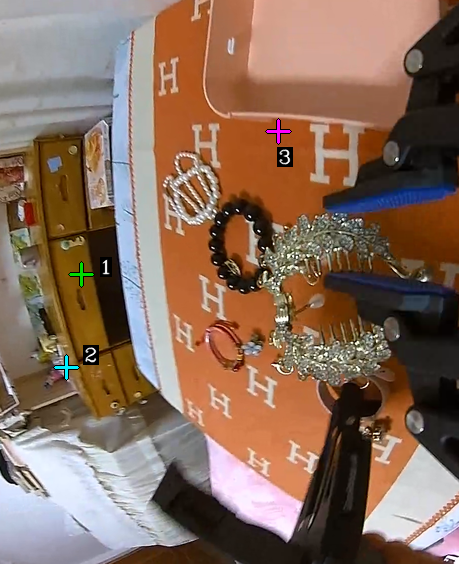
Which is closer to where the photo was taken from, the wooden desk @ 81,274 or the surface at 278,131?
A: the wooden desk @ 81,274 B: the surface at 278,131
B: the surface at 278,131
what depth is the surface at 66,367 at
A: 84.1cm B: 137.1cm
B: 137.1cm
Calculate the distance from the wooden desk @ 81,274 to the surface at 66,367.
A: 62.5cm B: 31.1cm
A: 62.5cm
